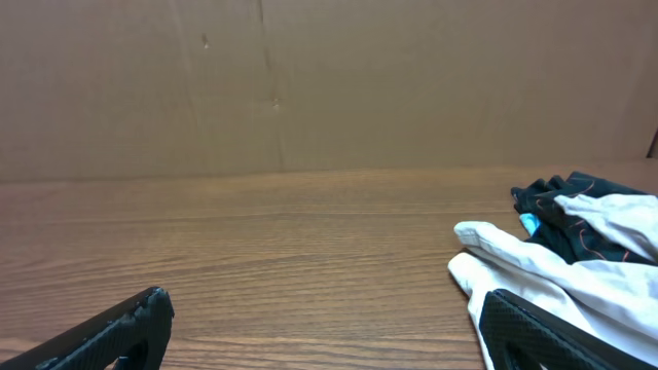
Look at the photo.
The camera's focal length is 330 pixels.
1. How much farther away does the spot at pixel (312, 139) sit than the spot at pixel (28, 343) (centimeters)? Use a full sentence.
Measured from the camera, the spot at pixel (312, 139) sits behind the spot at pixel (28, 343) by 30 cm.
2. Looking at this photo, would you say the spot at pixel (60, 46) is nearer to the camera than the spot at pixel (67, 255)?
no
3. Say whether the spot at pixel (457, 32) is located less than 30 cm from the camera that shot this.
no
